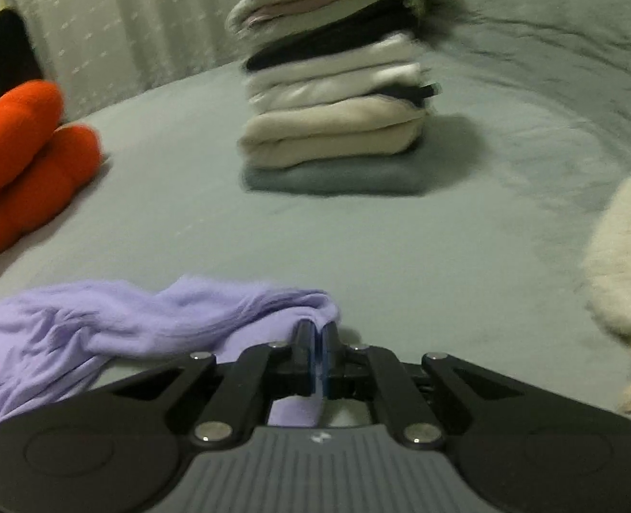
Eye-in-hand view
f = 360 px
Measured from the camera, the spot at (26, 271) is 37.7 cm away.
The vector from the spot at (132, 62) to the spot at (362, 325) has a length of 246.9 cm.
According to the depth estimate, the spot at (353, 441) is 5.8 cm from the camera.
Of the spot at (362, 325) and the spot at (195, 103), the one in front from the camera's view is the spot at (362, 325).
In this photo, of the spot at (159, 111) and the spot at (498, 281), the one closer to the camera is the spot at (498, 281).
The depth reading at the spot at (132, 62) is 189.4 cm.
